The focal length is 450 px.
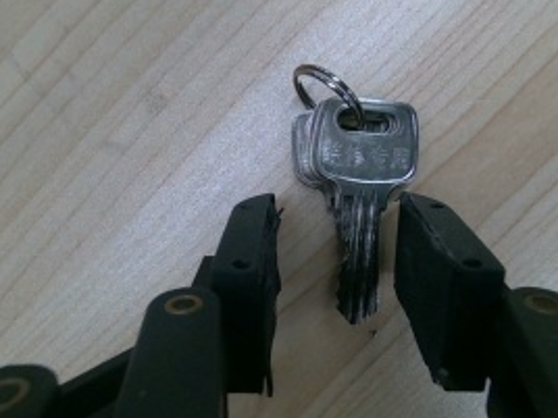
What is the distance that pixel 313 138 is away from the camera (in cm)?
9.0

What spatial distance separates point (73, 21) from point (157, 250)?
64 mm

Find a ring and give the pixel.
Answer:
(344,88)

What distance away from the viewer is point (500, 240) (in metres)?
0.111

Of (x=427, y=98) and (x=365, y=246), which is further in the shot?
(x=427, y=98)

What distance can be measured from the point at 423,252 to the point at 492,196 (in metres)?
0.043

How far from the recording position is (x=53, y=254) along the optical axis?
0.121 meters

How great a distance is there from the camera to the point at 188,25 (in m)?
0.116

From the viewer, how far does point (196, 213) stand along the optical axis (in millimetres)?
118

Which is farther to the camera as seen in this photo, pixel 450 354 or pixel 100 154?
pixel 100 154

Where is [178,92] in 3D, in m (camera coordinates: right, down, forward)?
(-0.026, -0.030, 0.117)

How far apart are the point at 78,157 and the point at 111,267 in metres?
0.030

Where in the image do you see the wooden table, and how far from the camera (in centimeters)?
(38,82), 12.0 centimeters

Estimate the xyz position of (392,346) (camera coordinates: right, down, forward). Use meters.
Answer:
(0.029, 0.035, 0.114)

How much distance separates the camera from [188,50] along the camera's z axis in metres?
0.116

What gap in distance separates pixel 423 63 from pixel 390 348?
0.237ft

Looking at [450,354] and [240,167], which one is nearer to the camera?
[450,354]

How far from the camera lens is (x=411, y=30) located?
4.38 inches

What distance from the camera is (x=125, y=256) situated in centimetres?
12.0
